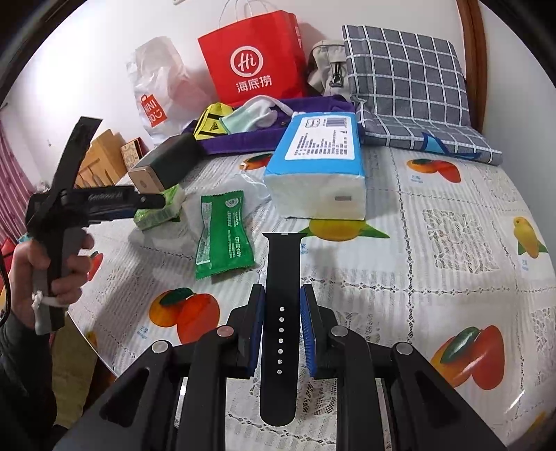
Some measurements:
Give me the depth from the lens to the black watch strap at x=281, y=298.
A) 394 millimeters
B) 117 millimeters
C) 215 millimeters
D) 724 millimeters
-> B) 117 millimeters
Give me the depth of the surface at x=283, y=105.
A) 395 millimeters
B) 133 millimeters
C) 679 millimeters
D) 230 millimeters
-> A) 395 millimeters
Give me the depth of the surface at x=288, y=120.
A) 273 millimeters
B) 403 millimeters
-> B) 403 millimeters
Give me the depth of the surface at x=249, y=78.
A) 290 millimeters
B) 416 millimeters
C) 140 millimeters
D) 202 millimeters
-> B) 416 millimeters
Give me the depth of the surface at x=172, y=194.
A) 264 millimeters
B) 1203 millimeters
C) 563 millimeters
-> A) 264 millimeters
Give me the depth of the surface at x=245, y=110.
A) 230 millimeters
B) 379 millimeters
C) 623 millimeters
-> B) 379 millimeters
